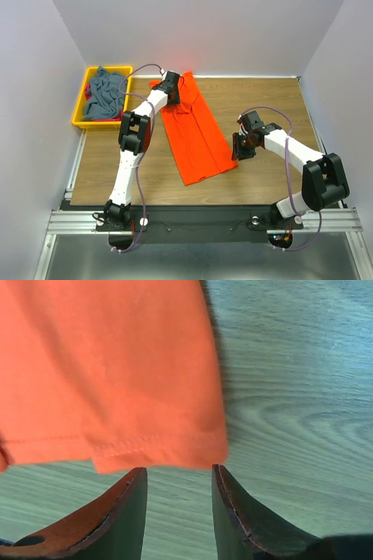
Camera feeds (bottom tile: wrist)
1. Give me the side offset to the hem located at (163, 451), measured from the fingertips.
The off-center distance of the hem located at (163, 451) from the gripper centerline is 9 mm to the left.
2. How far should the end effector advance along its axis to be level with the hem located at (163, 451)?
In the gripper's forward direction, the gap from the tips to the hem located at (163, 451) measures 28 mm.
